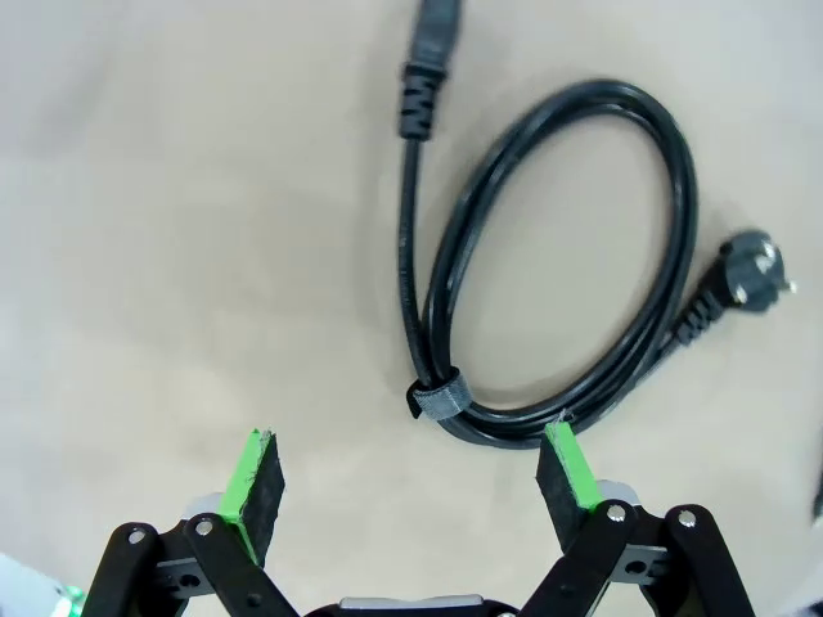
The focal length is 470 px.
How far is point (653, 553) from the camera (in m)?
0.090
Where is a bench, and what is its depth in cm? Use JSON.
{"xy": [156, 233], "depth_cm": 16.9}
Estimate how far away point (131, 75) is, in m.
0.151
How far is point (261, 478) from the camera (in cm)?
12.5
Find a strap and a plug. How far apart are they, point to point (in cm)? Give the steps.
Strap: pixel (435, 400), depth ≈ 17.3 cm
Plug: pixel (750, 270), depth ≈ 15.6 cm
Gap in the image plane ≈ 14.1 cm
Depth gap = 17.3 - 15.6 = 1.7 cm
Distance = √(gap in the image plane² + depth gap²) = √(14.1² + 1.7²) = 14.2 cm
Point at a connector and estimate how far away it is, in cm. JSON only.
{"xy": [425, 79], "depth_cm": 14.3}
